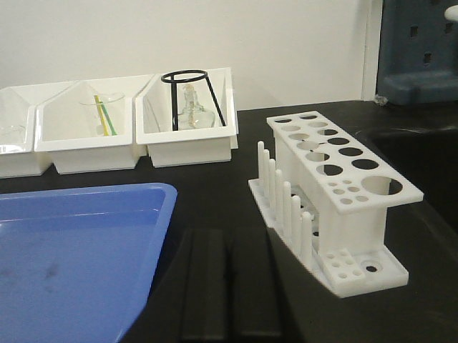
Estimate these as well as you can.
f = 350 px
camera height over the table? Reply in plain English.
It's 25.6 centimetres up.

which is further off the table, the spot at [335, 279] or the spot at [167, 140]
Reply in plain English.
The spot at [167, 140] is higher.

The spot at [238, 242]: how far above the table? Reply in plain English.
Its height is 19.0 centimetres.

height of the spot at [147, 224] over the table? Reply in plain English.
It's 0.0 centimetres up.

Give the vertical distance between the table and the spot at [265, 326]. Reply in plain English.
It's 19.3 centimetres up.

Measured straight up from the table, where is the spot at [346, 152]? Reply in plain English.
It's 9.4 centimetres up.

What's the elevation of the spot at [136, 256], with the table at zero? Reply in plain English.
It's 0.0 centimetres up.

